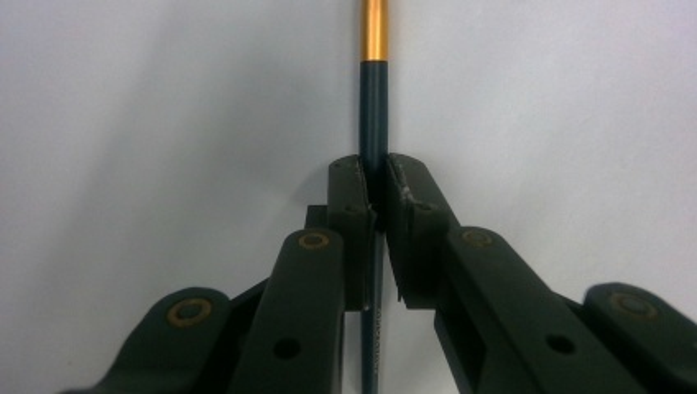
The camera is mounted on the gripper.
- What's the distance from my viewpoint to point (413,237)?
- 73 millimetres
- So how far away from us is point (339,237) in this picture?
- 71 millimetres
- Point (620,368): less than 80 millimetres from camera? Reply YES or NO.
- YES
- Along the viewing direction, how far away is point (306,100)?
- 101 millimetres
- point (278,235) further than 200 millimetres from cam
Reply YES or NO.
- NO
